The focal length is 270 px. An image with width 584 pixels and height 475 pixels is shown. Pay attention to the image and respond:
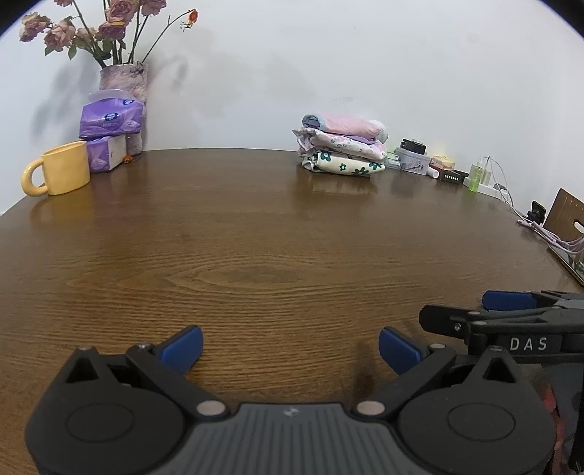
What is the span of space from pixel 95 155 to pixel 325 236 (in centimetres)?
47.6

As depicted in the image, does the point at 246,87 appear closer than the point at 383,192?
No

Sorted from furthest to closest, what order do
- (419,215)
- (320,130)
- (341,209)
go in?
(320,130) → (419,215) → (341,209)

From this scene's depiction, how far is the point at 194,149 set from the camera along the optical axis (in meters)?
0.616

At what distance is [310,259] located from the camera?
0.251 m

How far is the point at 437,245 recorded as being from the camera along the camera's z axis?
1.051 ft

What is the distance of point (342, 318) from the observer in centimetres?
19.1

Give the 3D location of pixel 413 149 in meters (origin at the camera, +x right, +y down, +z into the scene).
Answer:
(0.378, -0.359, 0.729)

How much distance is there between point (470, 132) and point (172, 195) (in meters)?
1.041

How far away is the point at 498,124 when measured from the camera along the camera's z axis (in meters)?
0.774

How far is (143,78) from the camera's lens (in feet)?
1.522

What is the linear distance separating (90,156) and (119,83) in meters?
0.201

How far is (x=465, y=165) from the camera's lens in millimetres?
855

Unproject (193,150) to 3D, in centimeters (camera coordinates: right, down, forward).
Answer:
(-24.7, -28.5, 60.6)

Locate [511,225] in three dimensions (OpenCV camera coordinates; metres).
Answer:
(0.542, -0.095, 0.502)

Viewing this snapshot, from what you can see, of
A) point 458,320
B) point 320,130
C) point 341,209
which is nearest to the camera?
point 458,320

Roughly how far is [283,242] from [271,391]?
161 mm

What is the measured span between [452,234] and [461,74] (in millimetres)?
784

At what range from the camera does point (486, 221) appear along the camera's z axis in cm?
47.5

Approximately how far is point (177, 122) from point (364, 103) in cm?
54.0

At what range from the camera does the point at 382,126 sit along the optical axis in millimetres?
671

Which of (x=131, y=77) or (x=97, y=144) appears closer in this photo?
(x=97, y=144)

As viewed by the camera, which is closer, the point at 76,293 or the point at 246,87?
the point at 76,293
